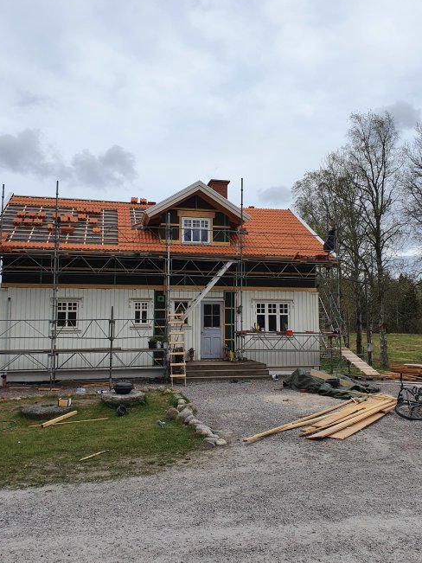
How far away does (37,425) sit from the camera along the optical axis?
402 inches

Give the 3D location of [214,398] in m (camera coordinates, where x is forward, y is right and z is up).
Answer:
(13.34, 0.09, -3.32)

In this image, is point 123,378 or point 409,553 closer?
point 409,553

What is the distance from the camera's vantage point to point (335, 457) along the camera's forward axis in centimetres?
815

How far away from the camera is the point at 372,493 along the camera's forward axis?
6506 mm

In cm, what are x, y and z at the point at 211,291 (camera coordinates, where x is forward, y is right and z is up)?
(1868, 2, -41)

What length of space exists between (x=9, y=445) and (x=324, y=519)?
19.3ft

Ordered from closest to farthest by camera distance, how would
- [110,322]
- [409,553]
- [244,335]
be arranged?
1. [409,553]
2. [110,322]
3. [244,335]

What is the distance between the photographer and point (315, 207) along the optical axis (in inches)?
1253

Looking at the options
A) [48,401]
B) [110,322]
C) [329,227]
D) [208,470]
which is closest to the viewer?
[208,470]

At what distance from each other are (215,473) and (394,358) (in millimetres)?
23454

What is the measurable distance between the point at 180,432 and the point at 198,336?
8990 millimetres

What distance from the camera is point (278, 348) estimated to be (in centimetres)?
1892

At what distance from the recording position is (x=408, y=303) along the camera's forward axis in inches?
1816

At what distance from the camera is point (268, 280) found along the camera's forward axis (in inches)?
752

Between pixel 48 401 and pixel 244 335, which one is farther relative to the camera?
pixel 244 335

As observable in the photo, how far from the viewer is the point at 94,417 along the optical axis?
1110 cm

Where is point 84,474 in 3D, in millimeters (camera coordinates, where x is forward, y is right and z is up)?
(7159, -1935, -2944)

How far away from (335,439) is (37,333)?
37.7ft

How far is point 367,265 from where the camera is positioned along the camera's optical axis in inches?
1011

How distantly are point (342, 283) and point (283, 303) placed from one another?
43.4 feet

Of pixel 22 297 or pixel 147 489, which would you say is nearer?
pixel 147 489

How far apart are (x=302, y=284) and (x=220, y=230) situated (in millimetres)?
4069
